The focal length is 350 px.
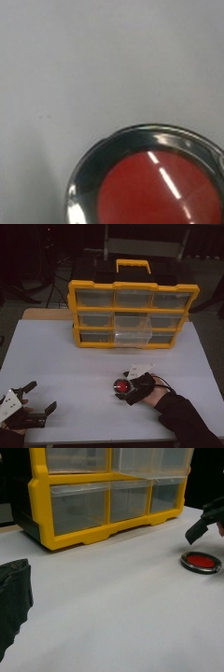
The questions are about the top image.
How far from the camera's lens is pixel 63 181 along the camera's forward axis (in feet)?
0.403

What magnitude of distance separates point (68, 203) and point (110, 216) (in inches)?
0.57

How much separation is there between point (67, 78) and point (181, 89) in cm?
4.8

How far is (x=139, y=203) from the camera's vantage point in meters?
0.111

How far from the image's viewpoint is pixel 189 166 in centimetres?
11.8

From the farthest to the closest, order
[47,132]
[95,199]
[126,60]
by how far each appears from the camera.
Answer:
[126,60] → [47,132] → [95,199]

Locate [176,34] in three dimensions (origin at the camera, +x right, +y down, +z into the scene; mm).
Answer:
(29, -35, 163)

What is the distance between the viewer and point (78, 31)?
162 mm

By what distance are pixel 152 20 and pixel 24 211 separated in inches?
4.11

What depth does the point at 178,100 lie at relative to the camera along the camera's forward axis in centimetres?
14.3

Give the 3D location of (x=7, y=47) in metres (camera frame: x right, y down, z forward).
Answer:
(-0.046, -0.028, 0.155)

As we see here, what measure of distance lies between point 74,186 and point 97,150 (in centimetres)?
1.5

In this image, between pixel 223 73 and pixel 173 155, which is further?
pixel 223 73

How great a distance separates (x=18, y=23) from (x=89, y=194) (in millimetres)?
92

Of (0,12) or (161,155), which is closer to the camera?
(161,155)

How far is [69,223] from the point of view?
0.358 ft

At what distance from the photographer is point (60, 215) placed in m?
0.116

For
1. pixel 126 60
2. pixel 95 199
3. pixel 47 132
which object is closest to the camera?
pixel 95 199

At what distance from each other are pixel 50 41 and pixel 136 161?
7.2 centimetres

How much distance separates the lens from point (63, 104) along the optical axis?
0.140 metres

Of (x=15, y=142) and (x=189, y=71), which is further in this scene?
(x=189, y=71)

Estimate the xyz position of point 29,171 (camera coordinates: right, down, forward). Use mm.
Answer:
(-29, 21, 124)

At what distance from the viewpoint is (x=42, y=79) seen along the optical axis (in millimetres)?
146
